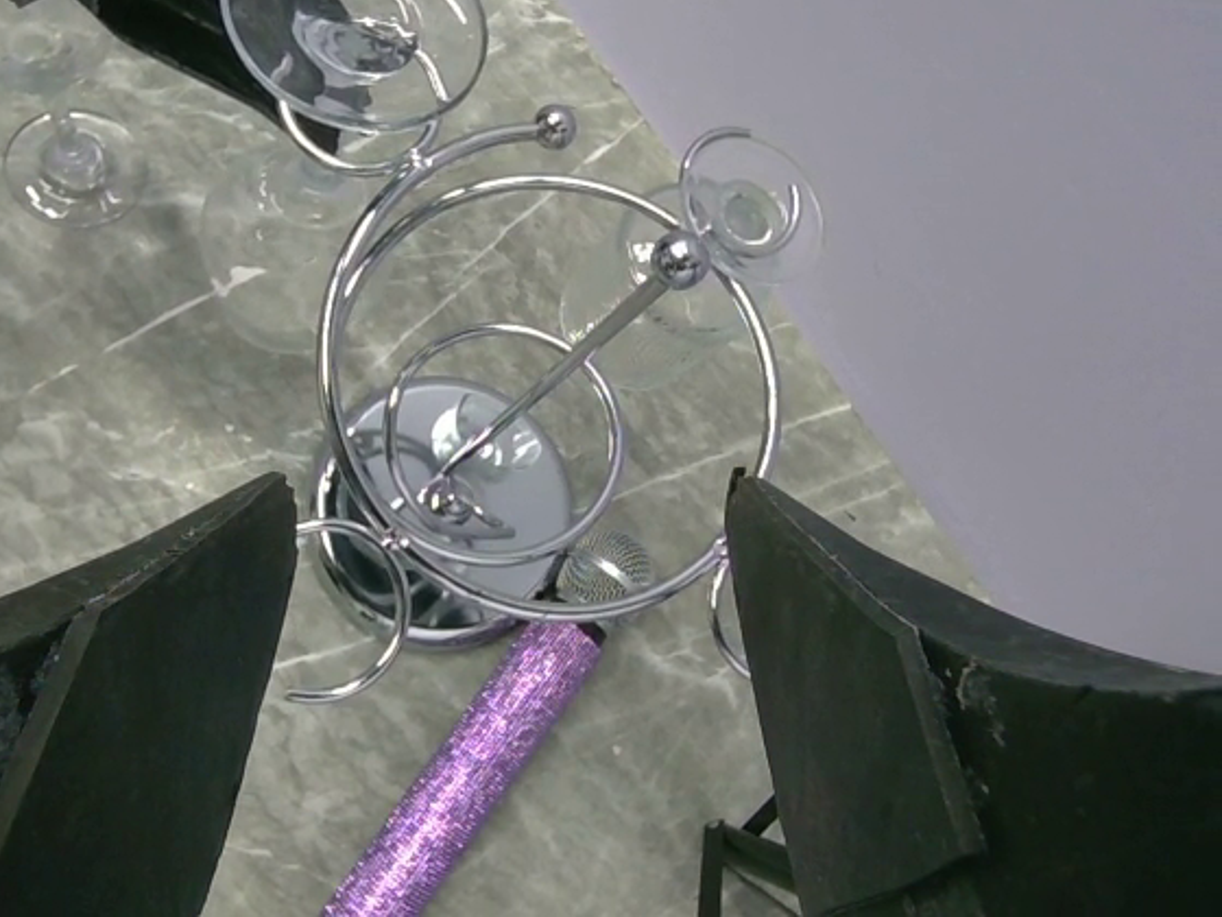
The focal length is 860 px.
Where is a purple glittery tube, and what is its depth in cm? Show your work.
Position in the image: (433, 824)
Edge pixels: (433, 758), (497, 803)
Size in the image = √((497 − 433)² + (803 − 758)²) = 78 px
Physical size ≈ 3.8 cm
Distance from the camera = focal length × physical size ÷ size in the image = 860 × 3.8 ÷ 78 = 41.9 cm
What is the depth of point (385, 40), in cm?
25.1
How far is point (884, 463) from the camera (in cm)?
57.9
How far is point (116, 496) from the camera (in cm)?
42.7
